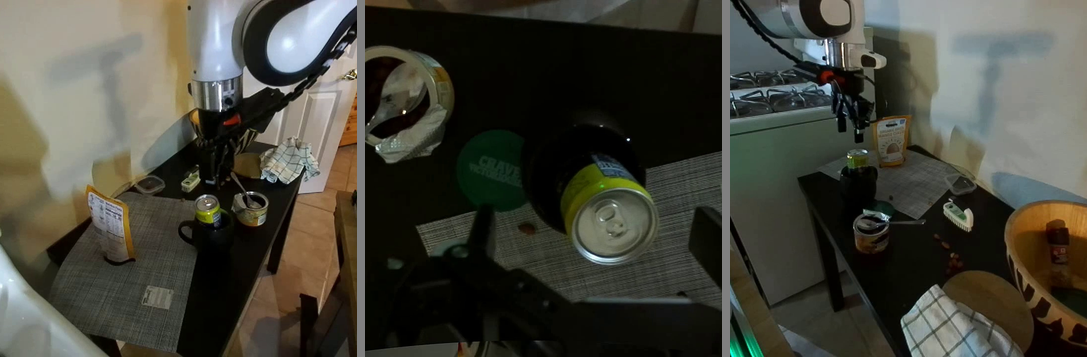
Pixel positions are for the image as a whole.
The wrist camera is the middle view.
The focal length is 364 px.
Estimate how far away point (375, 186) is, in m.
0.400
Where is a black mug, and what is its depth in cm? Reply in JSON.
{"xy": [545, 171], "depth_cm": 27.7}
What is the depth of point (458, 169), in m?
0.385
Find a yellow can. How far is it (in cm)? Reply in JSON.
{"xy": [614, 225], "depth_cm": 23.0}
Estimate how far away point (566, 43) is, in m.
0.350
